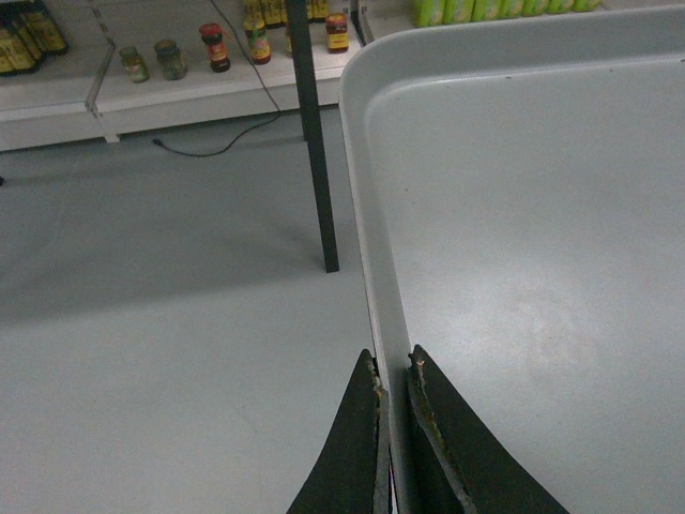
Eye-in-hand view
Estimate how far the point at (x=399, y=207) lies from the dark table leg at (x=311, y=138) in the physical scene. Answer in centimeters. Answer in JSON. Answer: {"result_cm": 84.1}
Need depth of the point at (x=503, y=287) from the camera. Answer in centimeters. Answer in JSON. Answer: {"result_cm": 11.6}
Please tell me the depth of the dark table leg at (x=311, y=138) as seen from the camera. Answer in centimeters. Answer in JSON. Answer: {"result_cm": 92.7}
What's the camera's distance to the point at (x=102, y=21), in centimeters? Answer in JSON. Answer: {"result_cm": 152.9}
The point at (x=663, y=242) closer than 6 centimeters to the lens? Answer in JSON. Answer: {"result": false}
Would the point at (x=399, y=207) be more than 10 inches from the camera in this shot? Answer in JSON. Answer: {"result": false}
